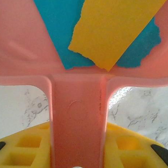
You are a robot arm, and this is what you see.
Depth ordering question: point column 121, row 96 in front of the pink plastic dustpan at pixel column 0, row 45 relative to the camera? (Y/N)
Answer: N
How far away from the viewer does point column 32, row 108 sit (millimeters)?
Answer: 137 mm
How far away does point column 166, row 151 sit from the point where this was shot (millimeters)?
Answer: 65 mm
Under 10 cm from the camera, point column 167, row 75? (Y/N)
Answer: Y
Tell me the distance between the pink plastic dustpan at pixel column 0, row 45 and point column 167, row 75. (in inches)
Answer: 3.6 in
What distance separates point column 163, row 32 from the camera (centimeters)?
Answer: 8.5 cm
